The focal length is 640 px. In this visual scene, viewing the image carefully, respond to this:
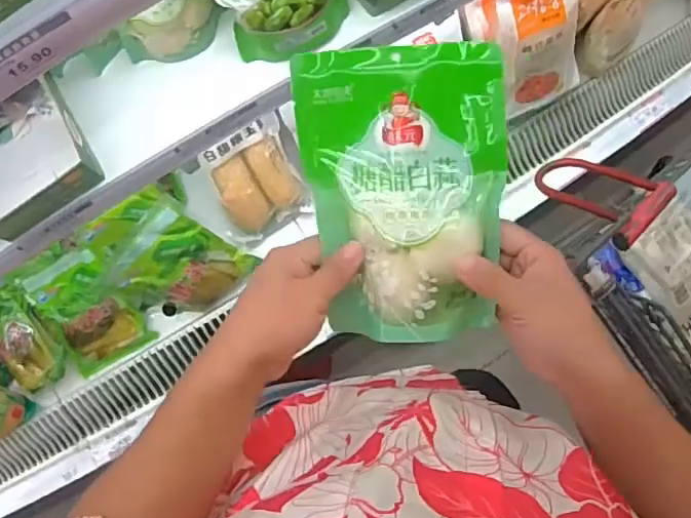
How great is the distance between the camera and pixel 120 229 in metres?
0.88

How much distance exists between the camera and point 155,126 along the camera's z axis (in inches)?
32.08

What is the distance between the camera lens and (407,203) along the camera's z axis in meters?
0.44

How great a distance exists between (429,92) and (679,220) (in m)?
0.67

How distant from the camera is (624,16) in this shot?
89.5cm

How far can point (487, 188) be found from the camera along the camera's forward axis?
0.44m

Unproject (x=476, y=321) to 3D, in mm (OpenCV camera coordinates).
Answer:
(97, 46, 459)

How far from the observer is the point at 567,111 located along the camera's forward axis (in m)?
1.08

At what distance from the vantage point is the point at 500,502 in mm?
328

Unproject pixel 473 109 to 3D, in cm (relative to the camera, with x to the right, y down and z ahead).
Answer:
(9.0, -10.2, 42.5)

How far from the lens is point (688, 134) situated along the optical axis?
135.9 cm

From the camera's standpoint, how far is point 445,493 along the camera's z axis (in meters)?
0.32

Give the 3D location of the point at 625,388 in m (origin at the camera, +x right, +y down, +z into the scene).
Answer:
(0.195, 0.090, 0.402)
